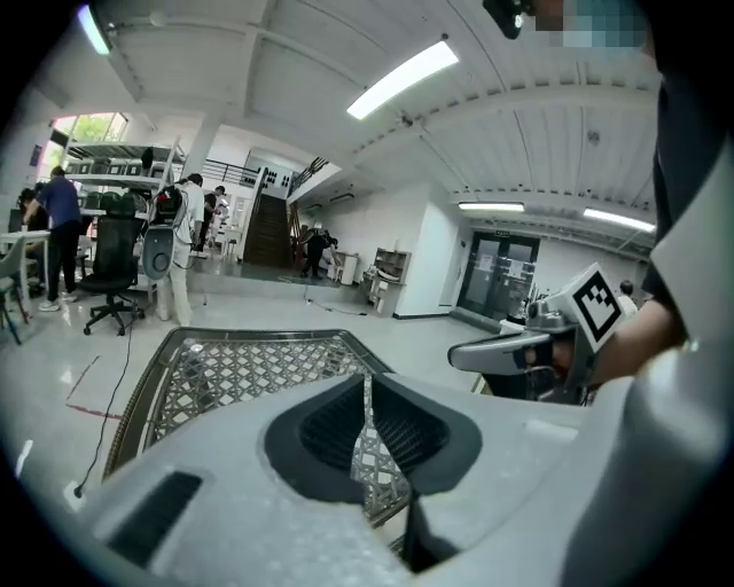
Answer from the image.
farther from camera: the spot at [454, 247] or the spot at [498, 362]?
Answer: the spot at [454, 247]
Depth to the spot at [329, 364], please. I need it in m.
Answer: 0.48 m
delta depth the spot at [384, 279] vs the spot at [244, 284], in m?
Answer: 0.71 m
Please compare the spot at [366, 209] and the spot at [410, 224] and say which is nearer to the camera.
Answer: the spot at [410, 224]
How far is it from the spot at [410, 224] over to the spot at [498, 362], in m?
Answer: 3.55 m
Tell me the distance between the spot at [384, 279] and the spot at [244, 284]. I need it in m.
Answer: 2.41 m
